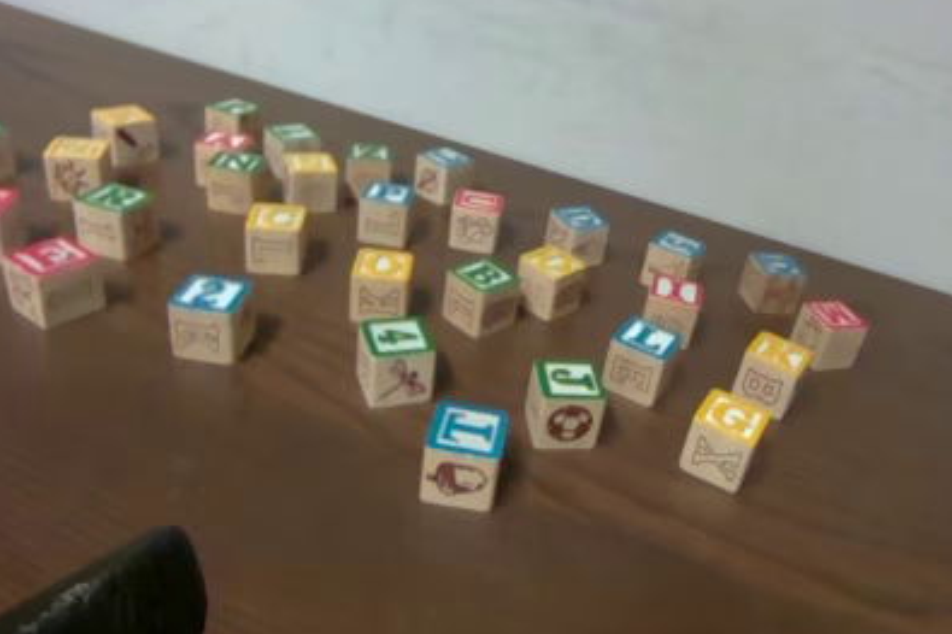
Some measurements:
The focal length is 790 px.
Relative to my fingertips, how far to the side is the blue-edged cube at (x=463, y=456)?
(A) right by 4.8 cm
(B) left by 4.8 cm
B
How far left or right should I steer the arm to line up with the yellow-faced cube at (x=729, y=442)?
(A) right by 6.5 cm
(B) left by 6.5 cm
A
Would the gripper still be short of the blue-edged cube at (x=463, y=456) after advancing 8 cm in the direction it points?
(A) No
(B) Yes
B
